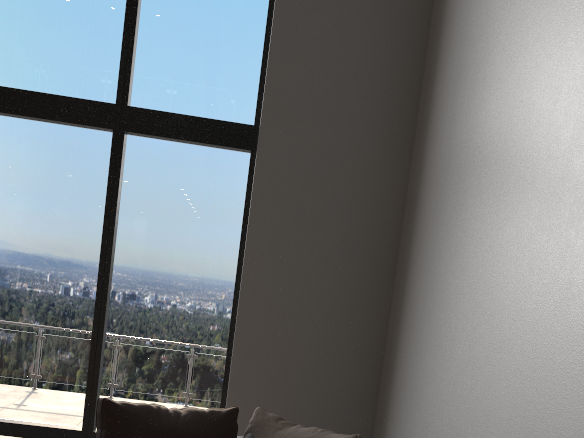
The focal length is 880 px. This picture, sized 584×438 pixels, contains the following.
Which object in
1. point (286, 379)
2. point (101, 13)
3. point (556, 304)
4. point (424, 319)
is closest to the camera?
point (556, 304)

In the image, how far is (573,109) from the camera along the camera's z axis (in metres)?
2.86

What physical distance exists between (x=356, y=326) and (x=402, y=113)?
1.34 metres

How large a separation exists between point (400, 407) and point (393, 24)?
2.37 meters

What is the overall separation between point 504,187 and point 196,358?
285 cm

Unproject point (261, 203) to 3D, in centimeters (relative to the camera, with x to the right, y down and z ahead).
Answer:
(-19, -9, 552)

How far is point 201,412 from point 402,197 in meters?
1.97

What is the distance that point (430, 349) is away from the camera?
168 inches

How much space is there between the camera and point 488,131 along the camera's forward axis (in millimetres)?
3859

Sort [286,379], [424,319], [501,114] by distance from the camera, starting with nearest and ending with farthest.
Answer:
1. [501,114]
2. [424,319]
3. [286,379]

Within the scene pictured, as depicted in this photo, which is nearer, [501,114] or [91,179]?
[501,114]

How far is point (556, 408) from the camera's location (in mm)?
2527

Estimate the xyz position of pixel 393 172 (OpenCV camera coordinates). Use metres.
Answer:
(0.63, -0.28, 5.59)

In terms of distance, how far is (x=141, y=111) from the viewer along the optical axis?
5.68 meters

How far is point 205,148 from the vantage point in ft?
19.0

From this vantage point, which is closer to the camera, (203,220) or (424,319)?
(424,319)

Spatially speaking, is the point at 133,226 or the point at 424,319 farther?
the point at 133,226

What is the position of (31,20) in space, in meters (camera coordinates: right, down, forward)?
(-1.59, -1.19, 5.78)

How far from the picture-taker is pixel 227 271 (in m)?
5.75

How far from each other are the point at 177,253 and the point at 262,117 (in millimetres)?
1014

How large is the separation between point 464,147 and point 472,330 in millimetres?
1036

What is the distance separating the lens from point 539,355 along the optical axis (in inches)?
108

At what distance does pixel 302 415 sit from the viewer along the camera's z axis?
17.9 ft
